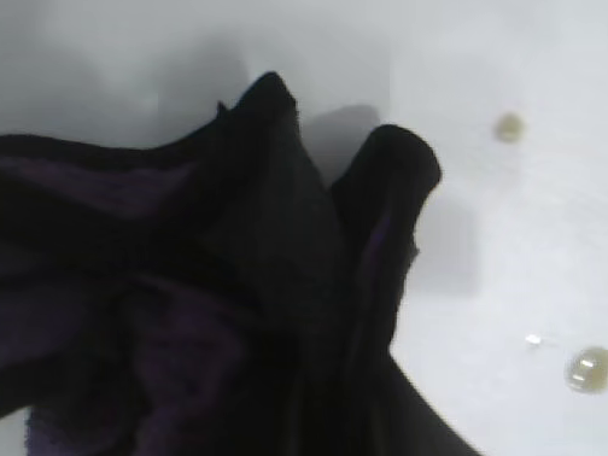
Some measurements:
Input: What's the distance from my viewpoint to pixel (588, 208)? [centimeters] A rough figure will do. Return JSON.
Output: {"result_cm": 17}
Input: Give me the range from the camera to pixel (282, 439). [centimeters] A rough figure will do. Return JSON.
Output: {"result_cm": 8}
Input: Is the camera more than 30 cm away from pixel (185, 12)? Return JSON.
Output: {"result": false}
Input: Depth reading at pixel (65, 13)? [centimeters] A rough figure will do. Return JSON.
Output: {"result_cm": 15}
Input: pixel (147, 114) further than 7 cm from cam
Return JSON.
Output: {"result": true}
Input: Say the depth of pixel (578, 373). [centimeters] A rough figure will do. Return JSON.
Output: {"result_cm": 17}
